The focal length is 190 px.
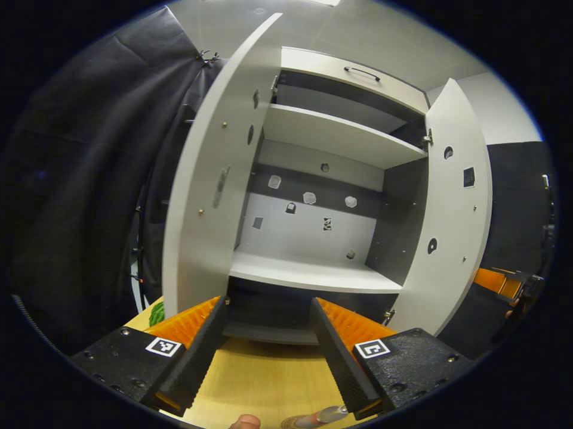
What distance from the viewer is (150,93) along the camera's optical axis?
42.1 centimetres

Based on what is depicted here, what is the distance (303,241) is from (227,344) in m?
0.461

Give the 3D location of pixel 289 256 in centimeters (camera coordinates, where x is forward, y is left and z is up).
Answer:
(60.1, -1.0, -15.4)

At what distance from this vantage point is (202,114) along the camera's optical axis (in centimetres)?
11.9

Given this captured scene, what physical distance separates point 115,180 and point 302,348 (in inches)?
32.68

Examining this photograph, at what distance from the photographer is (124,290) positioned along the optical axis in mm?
484

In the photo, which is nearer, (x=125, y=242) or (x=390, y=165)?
(x=125, y=242)

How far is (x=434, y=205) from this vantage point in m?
0.372

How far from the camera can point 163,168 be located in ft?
1.939

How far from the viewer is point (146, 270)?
0.570 metres

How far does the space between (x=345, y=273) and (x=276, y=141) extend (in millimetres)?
540

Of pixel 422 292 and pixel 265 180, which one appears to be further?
pixel 265 180

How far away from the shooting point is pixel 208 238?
0.190 metres

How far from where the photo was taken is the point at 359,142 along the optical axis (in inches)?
19.97

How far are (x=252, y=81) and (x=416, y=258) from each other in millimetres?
530

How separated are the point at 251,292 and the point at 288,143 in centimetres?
59.8

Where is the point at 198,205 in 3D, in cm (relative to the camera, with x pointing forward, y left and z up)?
(14.7, 7.3, 0.8)

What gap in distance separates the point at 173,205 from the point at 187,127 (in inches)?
29.02

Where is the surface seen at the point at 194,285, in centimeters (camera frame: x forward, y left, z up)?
(16.5, 9.2, -8.2)

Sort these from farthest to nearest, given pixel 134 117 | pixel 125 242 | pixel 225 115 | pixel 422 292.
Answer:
1. pixel 125 242
2. pixel 134 117
3. pixel 422 292
4. pixel 225 115

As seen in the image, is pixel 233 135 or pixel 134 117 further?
pixel 134 117

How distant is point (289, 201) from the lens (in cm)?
64.7

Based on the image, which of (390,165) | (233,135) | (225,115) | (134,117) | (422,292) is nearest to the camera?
(225,115)
